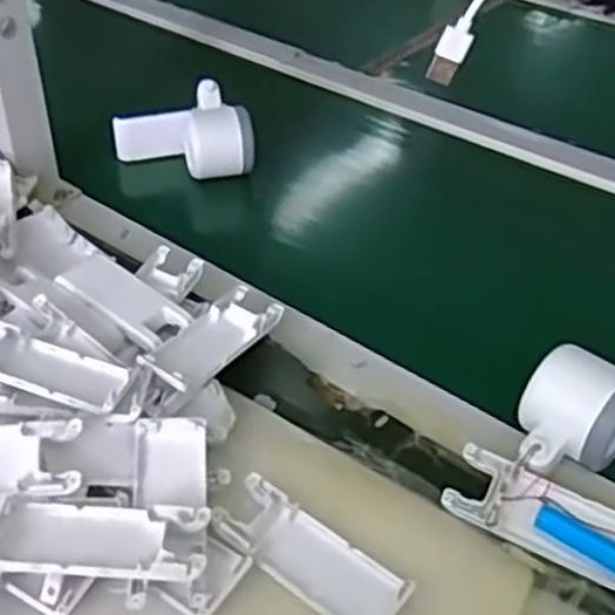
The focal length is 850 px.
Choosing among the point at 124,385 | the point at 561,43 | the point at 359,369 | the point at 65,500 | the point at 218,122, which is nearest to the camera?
the point at 65,500

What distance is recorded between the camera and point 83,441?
470 millimetres

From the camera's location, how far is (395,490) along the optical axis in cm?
48.4

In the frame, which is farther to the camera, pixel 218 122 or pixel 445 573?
pixel 218 122

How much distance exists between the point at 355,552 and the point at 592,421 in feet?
0.500

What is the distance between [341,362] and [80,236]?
0.744 ft

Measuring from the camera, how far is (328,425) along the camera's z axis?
530 mm

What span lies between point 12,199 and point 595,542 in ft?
1.502

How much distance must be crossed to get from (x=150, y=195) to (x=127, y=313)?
25.6 cm

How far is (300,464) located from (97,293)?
0.184 meters

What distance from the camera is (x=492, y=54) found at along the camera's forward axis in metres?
0.960

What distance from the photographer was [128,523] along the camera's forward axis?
430mm

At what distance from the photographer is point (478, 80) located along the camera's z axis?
0.963 metres

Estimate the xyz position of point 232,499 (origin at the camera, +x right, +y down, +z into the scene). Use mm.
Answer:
(-40, 103, 458)

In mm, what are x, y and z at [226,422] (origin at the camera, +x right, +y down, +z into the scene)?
(-48, 68, 506)

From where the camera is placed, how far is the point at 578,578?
0.453m

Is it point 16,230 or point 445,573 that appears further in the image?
point 16,230

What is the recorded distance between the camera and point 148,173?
77.4 cm

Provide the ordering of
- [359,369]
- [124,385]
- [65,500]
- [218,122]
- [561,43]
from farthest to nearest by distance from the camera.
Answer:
[561,43], [218,122], [359,369], [124,385], [65,500]

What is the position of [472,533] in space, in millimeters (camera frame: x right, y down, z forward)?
(88, 121, 467)

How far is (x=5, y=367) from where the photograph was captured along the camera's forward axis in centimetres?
48.4

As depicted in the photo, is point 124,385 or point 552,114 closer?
point 124,385

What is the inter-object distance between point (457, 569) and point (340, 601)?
0.066 meters
